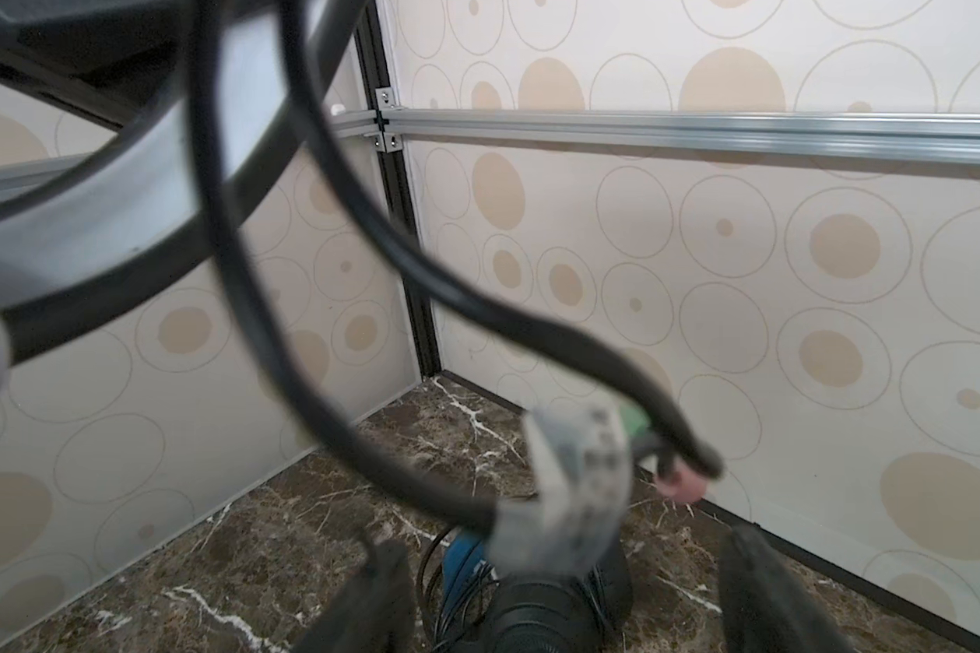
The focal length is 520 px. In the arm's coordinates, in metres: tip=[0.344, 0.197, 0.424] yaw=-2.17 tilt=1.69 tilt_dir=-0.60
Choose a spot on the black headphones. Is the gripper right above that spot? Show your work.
Black headphones: at (520, 633)
Where the gripper would land: (562, 558)
Offset right in the picture ≈ -0.054 m
Offset up in the picture ≈ 0.231 m, after correcting for the viewing angle (in raw pixels, the point is below the landing spot)
Picture right, in the arm's axes = (cos(yaw), sin(yaw)) = (cos(-2.17), sin(-2.17)) = (-0.564, -0.826)
Picture up, in the arm's axes = (-sin(yaw), cos(yaw)) = (0.826, -0.564)
Move = offset right × picture right + offset up × picture up = -0.054 × (-0.564, -0.826) + 0.231 × (0.826, -0.564) = (0.221, -0.086) m
New position = tip + move = (0.344, 0.197) + (0.221, -0.086) = (0.565, 0.111) m
Distance to move = √(0.221² + (-0.086)²) = 0.237 m
Lined up (within 0.02 m)? 0.237 ≥ 0.02, so no
